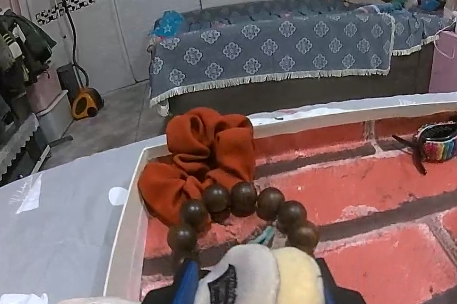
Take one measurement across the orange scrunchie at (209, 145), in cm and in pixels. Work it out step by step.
Physical span ≈ 9.9 cm
Edge pixels: (139, 191), (252, 126)
Span in pixels = √((252 − 139)² + (191 − 126)²) = 130 px
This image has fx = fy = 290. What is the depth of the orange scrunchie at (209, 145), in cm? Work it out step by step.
Depth = focal length × physical span / span in pixels = 290 × 9.9 / 130 = 22.1 cm
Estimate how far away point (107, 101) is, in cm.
280.8
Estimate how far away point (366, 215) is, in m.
0.194
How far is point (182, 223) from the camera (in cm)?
18.4
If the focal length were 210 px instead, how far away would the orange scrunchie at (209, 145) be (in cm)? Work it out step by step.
Depth = focal length × physical span / span in pixels = 210 × 9.9 / 130 = 16.0 cm
